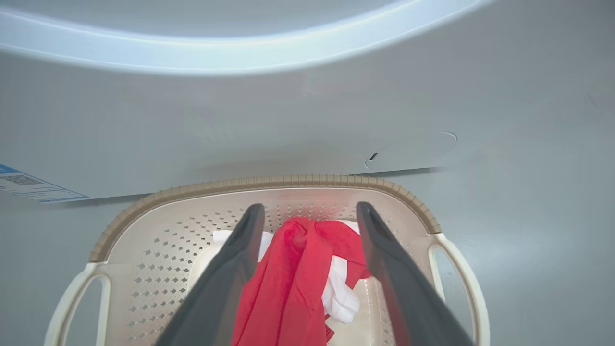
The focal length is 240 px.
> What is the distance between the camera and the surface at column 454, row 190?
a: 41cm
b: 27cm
a
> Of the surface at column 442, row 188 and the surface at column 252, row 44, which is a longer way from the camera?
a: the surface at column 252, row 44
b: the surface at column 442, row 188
b
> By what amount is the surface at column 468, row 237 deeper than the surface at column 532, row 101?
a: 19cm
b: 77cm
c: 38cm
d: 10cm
a
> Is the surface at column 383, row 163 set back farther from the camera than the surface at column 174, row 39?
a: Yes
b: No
a
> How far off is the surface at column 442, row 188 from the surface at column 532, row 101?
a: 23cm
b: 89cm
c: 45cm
a
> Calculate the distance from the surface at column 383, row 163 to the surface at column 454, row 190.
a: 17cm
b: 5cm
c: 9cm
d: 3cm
a
